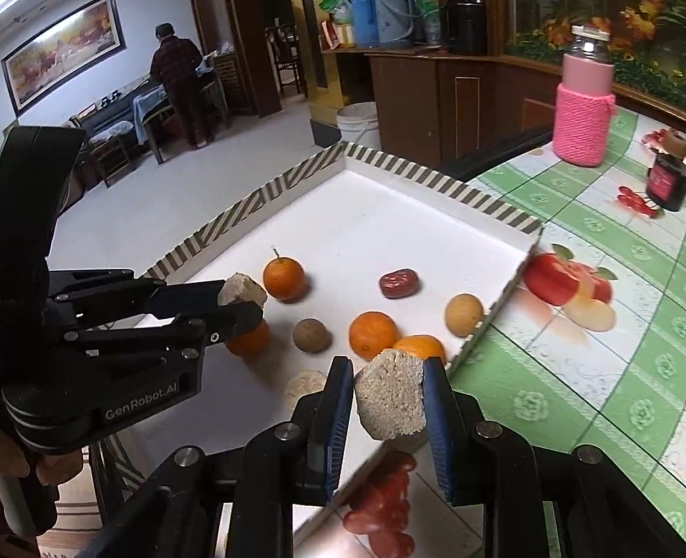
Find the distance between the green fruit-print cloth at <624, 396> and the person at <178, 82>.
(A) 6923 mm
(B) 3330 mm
B
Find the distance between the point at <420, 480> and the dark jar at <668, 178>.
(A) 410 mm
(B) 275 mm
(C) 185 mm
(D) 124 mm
A
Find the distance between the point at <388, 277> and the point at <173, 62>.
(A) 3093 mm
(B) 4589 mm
A
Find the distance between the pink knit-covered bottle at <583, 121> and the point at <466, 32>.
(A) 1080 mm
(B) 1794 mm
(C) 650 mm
A
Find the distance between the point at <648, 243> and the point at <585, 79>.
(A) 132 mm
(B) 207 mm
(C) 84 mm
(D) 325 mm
B
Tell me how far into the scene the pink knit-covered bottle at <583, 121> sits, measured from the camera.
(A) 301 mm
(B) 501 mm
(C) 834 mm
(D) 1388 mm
A
